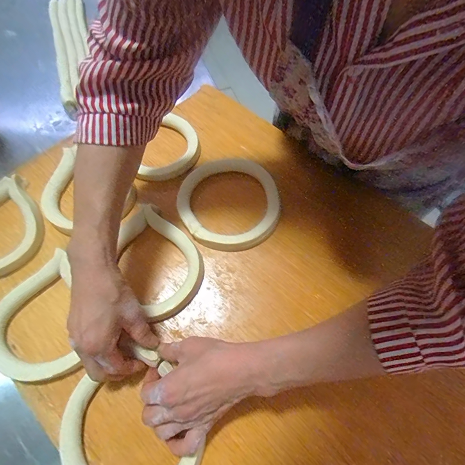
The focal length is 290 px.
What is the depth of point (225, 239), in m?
0.448
